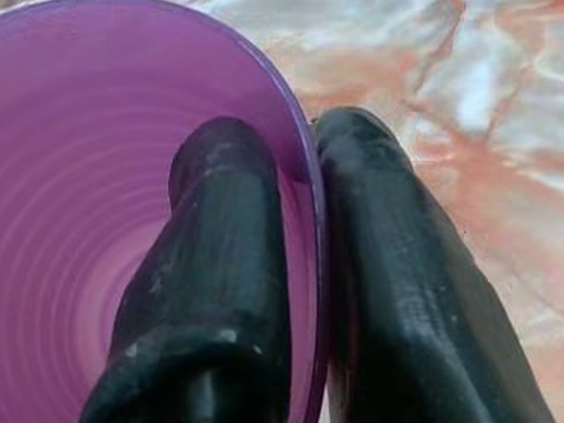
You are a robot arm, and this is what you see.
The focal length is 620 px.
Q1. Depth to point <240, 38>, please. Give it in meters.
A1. Roughly 0.092 meters

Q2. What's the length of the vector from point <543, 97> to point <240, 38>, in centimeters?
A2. Roughly 25.9 centimeters

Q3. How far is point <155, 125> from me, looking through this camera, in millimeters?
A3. Roughly 126 millimeters

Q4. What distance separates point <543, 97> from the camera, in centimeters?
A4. Roughly 31.0 centimeters

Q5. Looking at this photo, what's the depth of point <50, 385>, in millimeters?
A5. Roughly 133 millimeters

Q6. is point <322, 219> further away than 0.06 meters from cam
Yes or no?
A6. Yes

